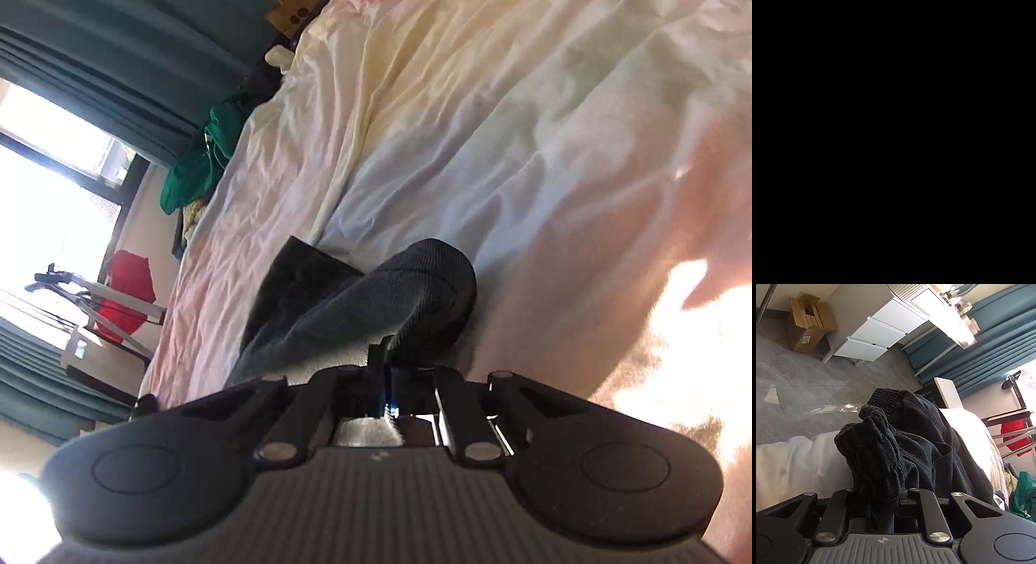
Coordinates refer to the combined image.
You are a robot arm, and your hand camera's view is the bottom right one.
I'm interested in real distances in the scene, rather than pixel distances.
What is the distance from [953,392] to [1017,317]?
1153mm

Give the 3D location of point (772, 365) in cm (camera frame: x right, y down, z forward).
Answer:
(-66.3, -33.0, 86.2)

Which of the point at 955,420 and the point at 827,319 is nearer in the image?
the point at 955,420

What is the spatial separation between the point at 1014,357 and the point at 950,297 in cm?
83.1

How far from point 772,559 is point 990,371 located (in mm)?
2024

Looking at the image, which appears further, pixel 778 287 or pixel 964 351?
pixel 964 351

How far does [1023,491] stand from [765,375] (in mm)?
2202

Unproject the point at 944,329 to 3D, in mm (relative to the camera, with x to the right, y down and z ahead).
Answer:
(364, -700, 1282)

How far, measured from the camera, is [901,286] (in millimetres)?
792

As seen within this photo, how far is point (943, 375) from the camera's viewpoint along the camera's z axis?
2.000 m

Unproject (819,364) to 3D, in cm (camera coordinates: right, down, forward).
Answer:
(-47.9, -38.5, 112.7)

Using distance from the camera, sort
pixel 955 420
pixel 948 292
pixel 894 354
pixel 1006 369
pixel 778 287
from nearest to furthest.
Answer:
pixel 955 420 → pixel 778 287 → pixel 948 292 → pixel 1006 369 → pixel 894 354

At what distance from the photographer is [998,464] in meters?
0.771

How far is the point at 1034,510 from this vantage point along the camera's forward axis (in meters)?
1.549

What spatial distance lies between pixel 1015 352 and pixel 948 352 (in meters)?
0.726

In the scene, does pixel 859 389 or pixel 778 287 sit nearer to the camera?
pixel 778 287

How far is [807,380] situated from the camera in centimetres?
101.8

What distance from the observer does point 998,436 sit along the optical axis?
1296mm

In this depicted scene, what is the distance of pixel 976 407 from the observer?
1937mm

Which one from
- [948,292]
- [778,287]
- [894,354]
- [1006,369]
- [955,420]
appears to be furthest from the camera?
[894,354]

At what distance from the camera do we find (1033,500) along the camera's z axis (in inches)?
61.59

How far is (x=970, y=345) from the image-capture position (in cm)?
170.1

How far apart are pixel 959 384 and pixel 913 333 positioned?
0.724 meters
